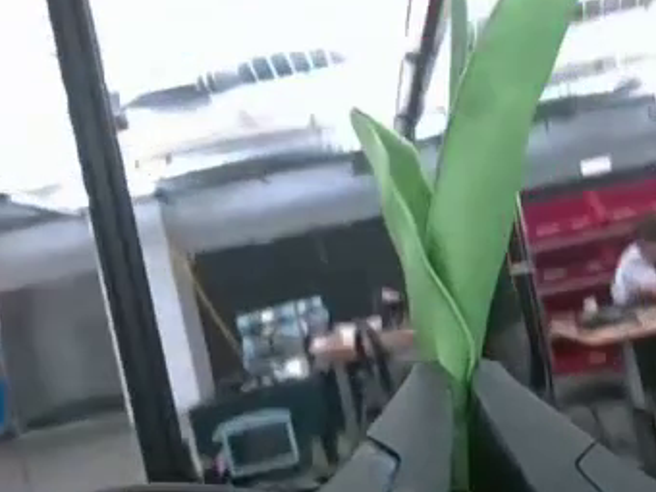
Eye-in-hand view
Question: What is the distance between the camera and pixel (49, 6) (meters)? Answer in JSON.
Answer: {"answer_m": 0.72}

Question: Tell me the distance from the viewpoint to pixel (53, 274). (in meters) Answer in JSON.
Answer: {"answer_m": 4.33}

Question: Which of pixel (572, 309) and pixel (93, 83) is the camera farther from? Answer in JSON.
Answer: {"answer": "pixel (572, 309)"}

Question: Estimate depth: pixel (417, 444). (in meters) Answer in JSON.
Answer: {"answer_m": 0.07}

Question: Could you estimate how far pixel (631, 301) is from the camera (meters)? Answer in JSON.
Answer: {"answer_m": 3.30}

